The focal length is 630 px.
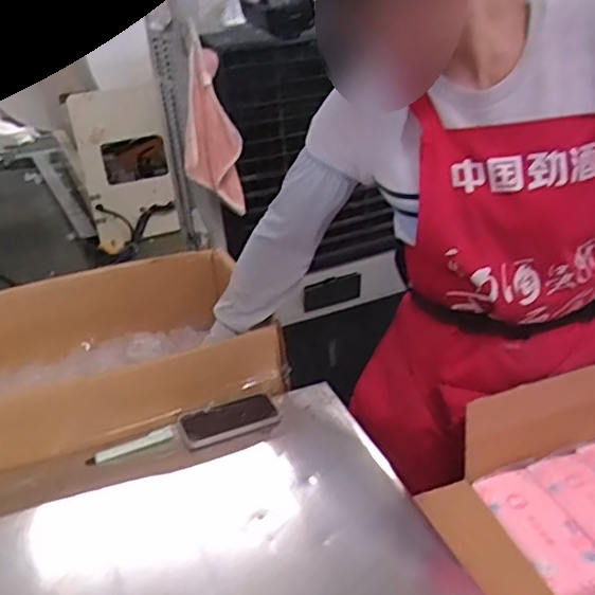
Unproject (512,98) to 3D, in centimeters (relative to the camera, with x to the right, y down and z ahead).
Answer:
(25.2, -23.2, 73.8)

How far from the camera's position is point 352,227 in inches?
80.52

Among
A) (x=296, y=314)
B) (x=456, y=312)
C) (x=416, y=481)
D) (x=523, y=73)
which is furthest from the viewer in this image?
(x=296, y=314)

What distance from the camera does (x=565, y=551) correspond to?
2.582 ft

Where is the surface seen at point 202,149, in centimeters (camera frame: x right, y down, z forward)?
(-23.8, -37.0, 158.4)

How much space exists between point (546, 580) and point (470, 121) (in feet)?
1.805

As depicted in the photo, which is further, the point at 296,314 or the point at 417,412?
the point at 296,314

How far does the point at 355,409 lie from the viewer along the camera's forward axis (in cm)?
105.7

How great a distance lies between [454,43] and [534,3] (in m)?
0.099

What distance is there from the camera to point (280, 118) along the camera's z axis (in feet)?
5.424

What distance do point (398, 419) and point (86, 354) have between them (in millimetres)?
681

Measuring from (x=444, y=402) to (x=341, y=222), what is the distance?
1220 mm

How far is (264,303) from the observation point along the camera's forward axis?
1.041 m

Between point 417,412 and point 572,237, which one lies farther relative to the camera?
point 417,412

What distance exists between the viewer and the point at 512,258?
792 mm

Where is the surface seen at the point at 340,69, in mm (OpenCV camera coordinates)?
(47, -249, 690)

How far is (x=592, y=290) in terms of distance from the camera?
32.68 inches

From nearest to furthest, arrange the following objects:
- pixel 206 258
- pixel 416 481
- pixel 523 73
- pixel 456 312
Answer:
pixel 523 73 → pixel 456 312 → pixel 416 481 → pixel 206 258

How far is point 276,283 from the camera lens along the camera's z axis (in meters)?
1.030

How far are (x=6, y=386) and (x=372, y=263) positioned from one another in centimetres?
111.6

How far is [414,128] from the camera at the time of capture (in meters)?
0.766

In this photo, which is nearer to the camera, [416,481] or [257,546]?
[257,546]

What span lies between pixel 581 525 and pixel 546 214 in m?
0.409
